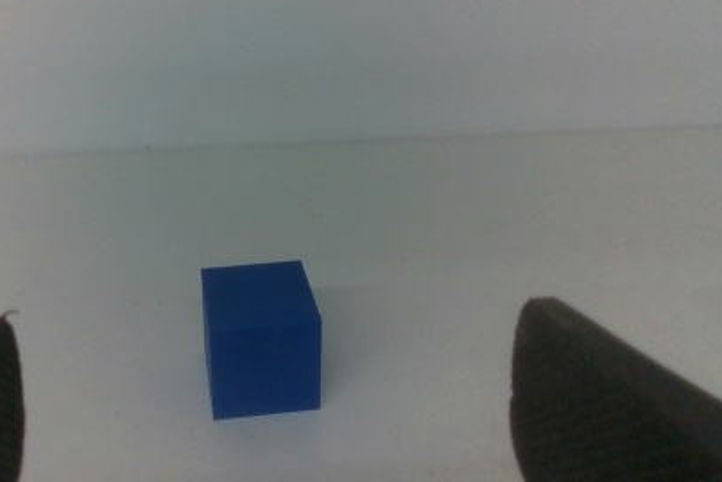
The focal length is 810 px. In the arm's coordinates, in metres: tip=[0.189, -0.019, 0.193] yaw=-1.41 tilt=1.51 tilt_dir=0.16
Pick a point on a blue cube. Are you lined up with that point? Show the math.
Blue cube: at (262, 339)
Where the gripper would land, going straight down: below the image
Error right in the image ≈ 0.007 m
Error up in the image ≈ 0.191 m
Image right, in the arm's axes = (cos(yaw), sin(yaw)) = (cos(-1.41), sin(-1.41)) = (0.160, -0.987)
Image up, in the arm's axes = (-sin(yaw), cos(yaw)) = (0.987, 0.160)
Move = error right × image right + error up × image up = 0.007 × (0.160, -0.987) + 0.191 × (0.987, 0.160) = (0.190, 0.024) m
New position = tip + move = (0.189, -0.019) + (0.190, 0.024) = (0.379, 0.005) m
Distance to move = √(0.190² + 0.024²) = 0.192 m
Lined up (within 0.02 m)? 0.192 ≥ 0.02, so no
